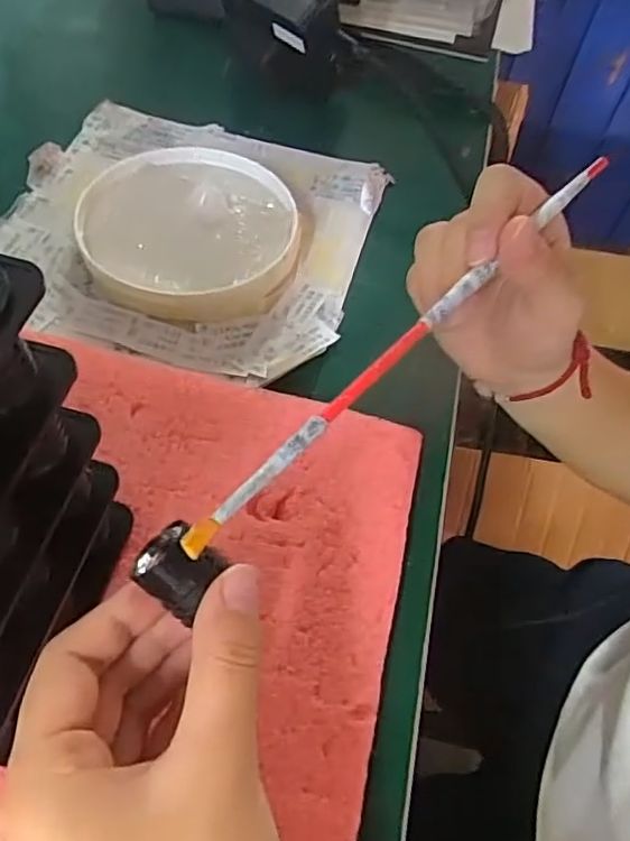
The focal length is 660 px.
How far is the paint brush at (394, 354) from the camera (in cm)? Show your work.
Edges: (184, 551), (599, 157)
Real size across the view ≈ 21.4 cm
Size in pixels = √((599 − 184)² + (551 − 157)²) = 572 px
Distance = focal length × real size ÷ size in pixels = 660 × 21.4 ÷ 572 = 24.7 cm
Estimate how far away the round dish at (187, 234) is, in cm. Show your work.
Edges: (72, 231), (303, 231)
Real size across the view ≈ 13.0 cm
Size in pixels = 303 − 72 = 231 px
Distance = focal length × real size ÷ size in pixels = 660 × 13.0 ÷ 231 = 37.1 cm
